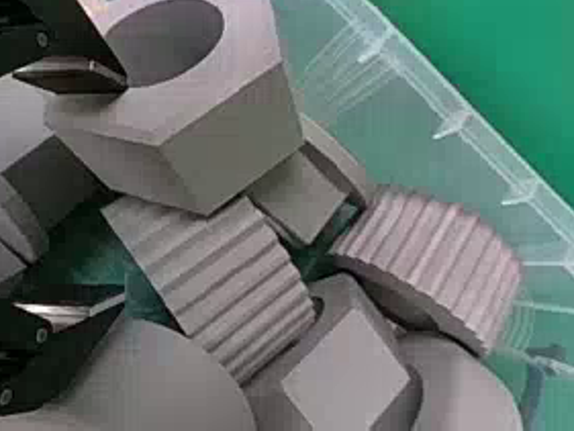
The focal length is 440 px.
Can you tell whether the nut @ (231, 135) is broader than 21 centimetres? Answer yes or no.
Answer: No
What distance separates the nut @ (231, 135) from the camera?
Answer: Around 157 millimetres
